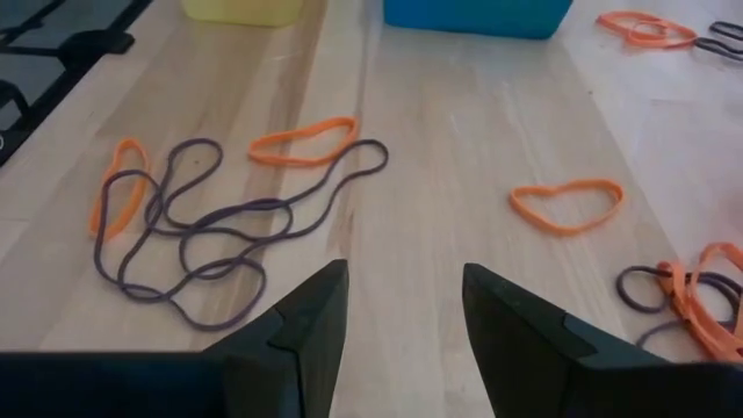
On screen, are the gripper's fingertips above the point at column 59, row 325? yes
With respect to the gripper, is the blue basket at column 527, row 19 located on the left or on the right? right
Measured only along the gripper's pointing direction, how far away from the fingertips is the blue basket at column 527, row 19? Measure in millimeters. 288 mm
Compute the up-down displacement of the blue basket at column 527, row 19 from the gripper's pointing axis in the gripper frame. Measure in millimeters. up by 100 mm
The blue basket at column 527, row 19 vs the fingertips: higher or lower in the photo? higher
